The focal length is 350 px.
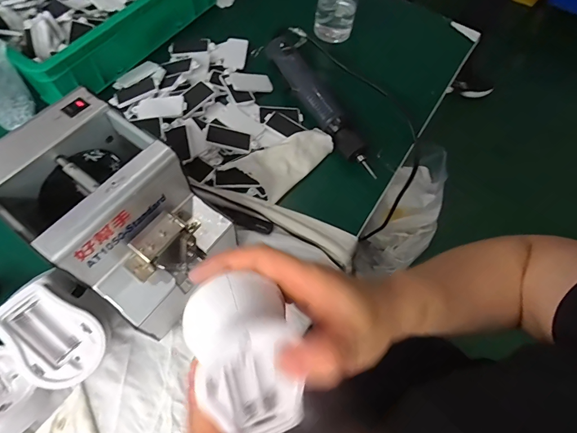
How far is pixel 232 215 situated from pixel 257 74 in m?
0.24

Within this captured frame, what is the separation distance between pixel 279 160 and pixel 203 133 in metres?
0.10

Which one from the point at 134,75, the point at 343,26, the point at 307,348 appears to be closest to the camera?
the point at 307,348

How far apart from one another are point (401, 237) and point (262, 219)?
2.130ft

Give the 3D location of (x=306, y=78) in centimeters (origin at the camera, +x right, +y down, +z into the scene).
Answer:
(2.5, -19.3, 48.6)

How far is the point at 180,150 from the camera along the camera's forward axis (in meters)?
0.43

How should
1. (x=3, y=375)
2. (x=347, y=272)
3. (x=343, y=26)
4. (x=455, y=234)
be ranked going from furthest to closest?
(x=455, y=234)
(x=343, y=26)
(x=347, y=272)
(x=3, y=375)

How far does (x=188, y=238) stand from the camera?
31.4 centimetres

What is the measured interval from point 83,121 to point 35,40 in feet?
0.88

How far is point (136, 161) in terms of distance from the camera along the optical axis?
283 millimetres

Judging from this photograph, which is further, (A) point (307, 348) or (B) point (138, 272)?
(B) point (138, 272)

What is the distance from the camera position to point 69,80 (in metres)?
0.45

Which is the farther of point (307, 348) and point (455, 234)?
point (455, 234)

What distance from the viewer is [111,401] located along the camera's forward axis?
333mm

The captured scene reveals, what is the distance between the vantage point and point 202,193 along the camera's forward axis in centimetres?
41.2

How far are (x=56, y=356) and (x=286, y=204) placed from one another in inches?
10.87

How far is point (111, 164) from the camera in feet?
1.19

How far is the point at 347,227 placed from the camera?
16.69 inches

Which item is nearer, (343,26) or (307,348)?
(307,348)

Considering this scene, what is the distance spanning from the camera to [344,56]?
1.815 feet

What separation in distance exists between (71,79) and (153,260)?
1.025ft

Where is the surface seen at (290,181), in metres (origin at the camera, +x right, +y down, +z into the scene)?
(0.003, -0.045, 0.447)

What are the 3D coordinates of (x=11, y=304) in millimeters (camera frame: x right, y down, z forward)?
(-230, 73, 287)
